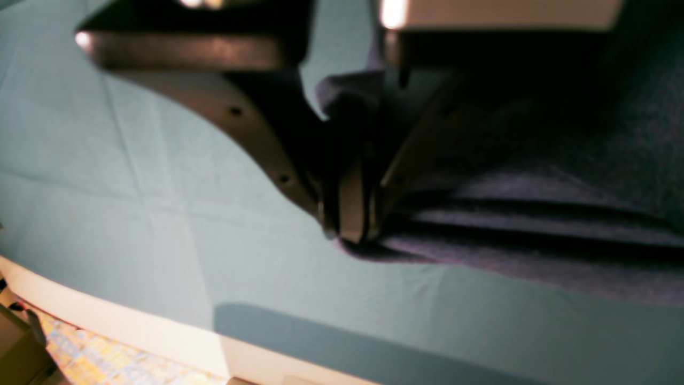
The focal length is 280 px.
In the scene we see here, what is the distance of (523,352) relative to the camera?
324 mm

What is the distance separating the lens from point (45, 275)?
56.6cm

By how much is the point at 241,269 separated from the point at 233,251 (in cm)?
3.0

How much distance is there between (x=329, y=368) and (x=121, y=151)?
417 millimetres

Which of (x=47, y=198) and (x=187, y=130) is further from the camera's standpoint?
(x=47, y=198)

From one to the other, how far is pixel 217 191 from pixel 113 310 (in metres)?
0.427

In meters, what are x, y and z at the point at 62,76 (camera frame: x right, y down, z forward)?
(-0.307, -0.128, 0.312)

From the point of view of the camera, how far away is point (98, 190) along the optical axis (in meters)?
0.388

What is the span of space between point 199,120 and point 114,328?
0.557m

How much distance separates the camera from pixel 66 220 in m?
0.446

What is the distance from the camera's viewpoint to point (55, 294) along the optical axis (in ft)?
1.955

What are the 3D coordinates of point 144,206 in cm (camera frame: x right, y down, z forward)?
(-25.9, 1.7, 37.9)

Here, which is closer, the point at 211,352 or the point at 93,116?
the point at 93,116

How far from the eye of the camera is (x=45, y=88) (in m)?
0.327

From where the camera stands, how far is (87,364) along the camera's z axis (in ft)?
2.504

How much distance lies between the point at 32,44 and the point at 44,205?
263mm

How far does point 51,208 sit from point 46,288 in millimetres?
293

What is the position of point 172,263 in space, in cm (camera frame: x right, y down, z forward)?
(-25.1, 10.5, 42.6)

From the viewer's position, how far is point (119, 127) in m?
0.325

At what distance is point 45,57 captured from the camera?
306mm

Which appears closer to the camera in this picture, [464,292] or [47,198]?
[464,292]
